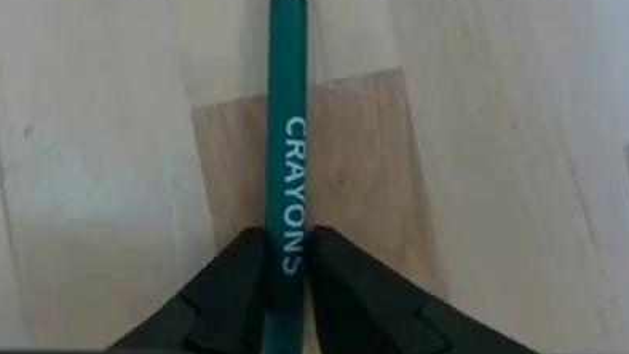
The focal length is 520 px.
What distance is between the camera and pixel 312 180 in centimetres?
8.7

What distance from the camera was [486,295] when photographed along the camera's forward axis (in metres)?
0.091

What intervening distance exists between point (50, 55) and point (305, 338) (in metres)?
0.062

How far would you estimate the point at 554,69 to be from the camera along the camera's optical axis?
9.1 cm

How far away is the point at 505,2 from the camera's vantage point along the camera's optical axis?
0.291ft

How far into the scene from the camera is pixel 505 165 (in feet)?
0.299

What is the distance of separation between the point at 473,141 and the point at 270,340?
47mm

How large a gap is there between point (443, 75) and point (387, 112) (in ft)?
0.036

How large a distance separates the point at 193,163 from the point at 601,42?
0.229 ft

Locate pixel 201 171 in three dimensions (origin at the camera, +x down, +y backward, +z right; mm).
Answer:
(-1, -81, -18)

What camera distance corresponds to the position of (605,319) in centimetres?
9.5

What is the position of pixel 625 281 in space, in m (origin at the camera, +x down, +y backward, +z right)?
(0.017, -0.094, 0.051)

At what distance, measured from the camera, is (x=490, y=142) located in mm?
91

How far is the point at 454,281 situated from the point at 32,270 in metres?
0.070

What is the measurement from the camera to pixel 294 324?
82 millimetres

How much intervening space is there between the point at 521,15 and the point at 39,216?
8.6cm

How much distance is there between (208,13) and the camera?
8.2 cm

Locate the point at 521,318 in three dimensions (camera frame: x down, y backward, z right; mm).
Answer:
(24, -92, 34)
